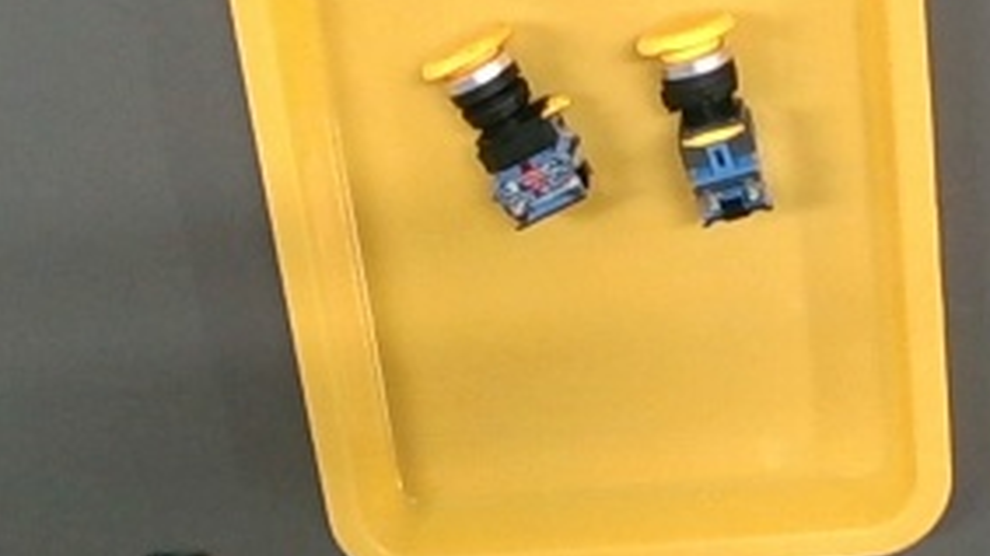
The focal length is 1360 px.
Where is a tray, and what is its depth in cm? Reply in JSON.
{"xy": [610, 389], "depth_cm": 58.5}
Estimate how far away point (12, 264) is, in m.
0.587
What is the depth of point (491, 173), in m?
0.534
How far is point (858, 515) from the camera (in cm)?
57.4
